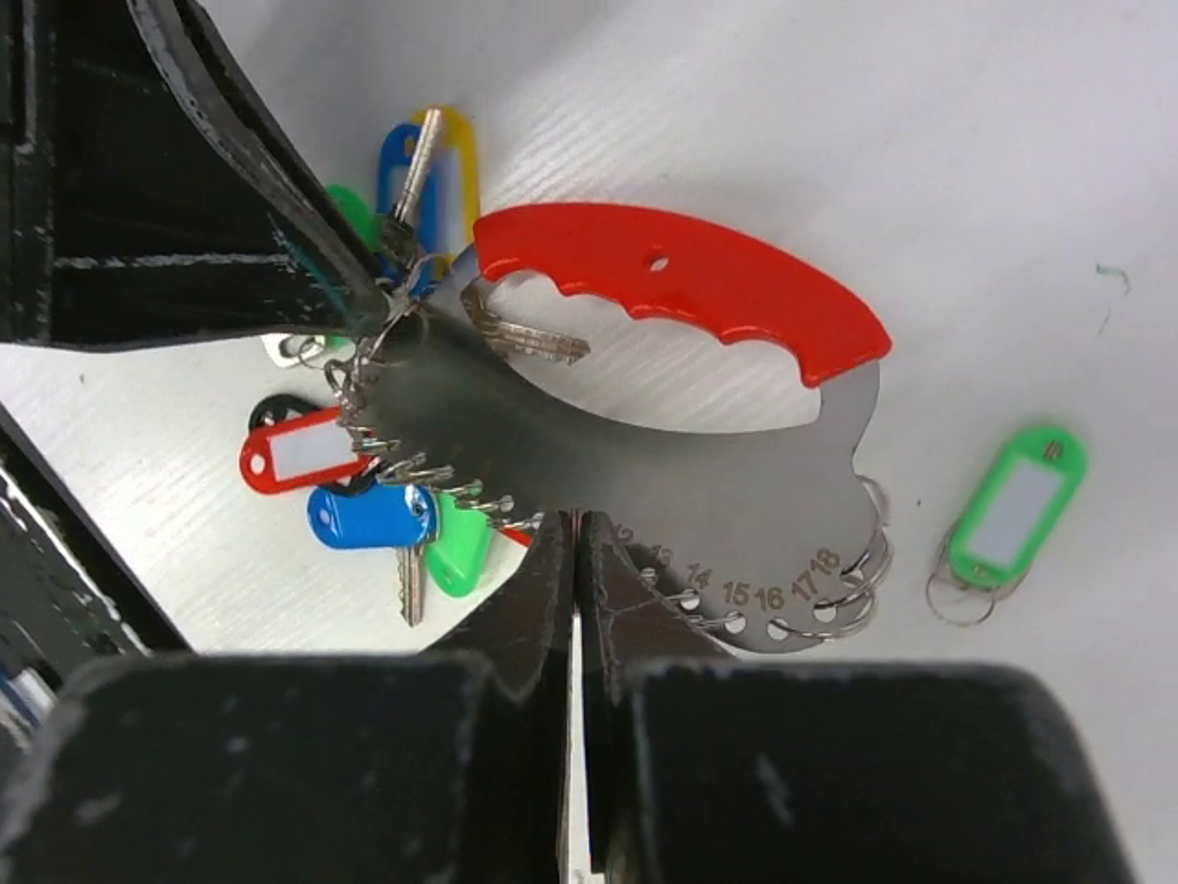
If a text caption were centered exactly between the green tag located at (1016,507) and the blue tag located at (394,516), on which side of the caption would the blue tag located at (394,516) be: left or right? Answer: left
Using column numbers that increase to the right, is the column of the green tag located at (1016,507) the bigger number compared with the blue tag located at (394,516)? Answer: yes
